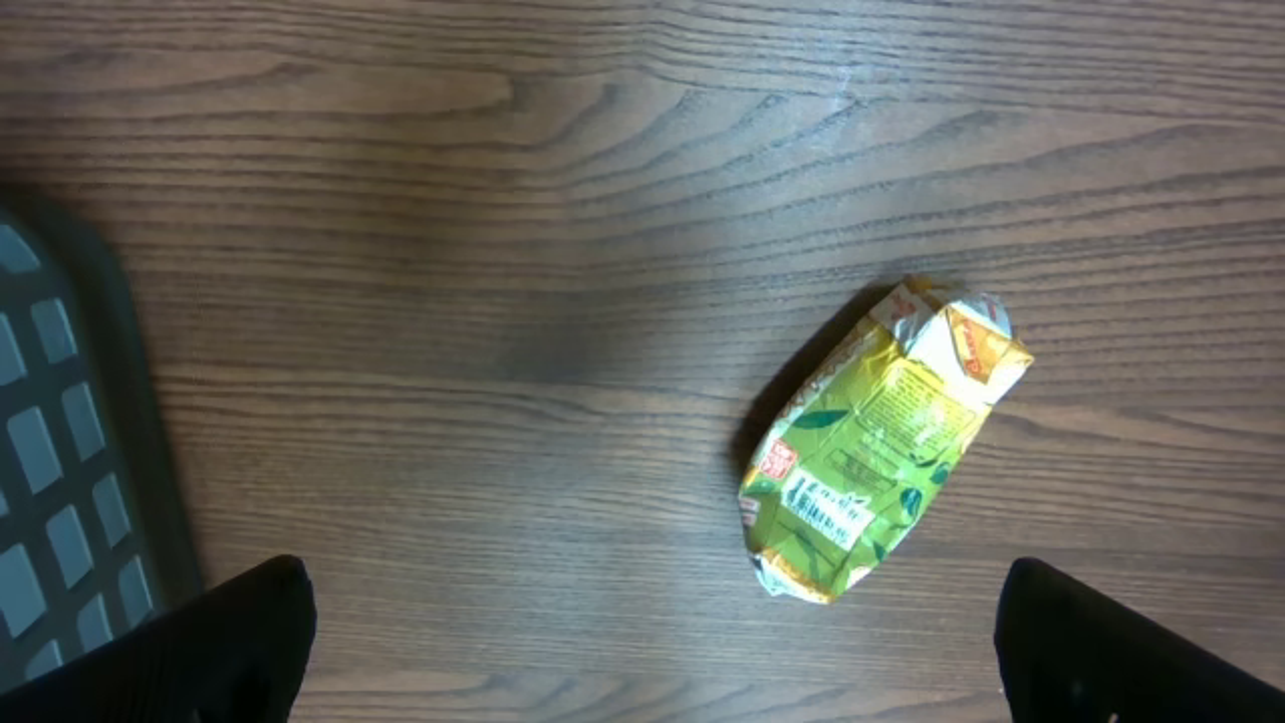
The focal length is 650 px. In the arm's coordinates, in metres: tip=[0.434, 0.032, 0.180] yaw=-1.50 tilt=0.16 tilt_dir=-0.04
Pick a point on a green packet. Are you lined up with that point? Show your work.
Green packet: at (858, 452)
Where the gripper would land: (636, 311)
Error right in the image ≈ 0.085 m
Error up in the image ≈ -0.044 m
Image right, in the arm's axes = (cos(yaw), sin(yaw)) = (cos(-1.50), sin(-1.50)) = (0.071, -0.997)
Image up, in the arm's axes = (-sin(yaw), cos(yaw)) = (0.997, 0.071)
Move = error right × image right + error up × image up = 0.085 × (0.071, -0.997) + (-0.044) × (0.997, 0.071) = (-0.038, -0.088) m
Target = tip + move = (0.434, 0.032) + (-0.038, -0.088) = (0.396, -0.056) m
Distance to move = √((-0.038)² + (-0.088)²) = 0.096 m
Lined up (within 0.02 m)? 0.096 ≥ 0.02, so no
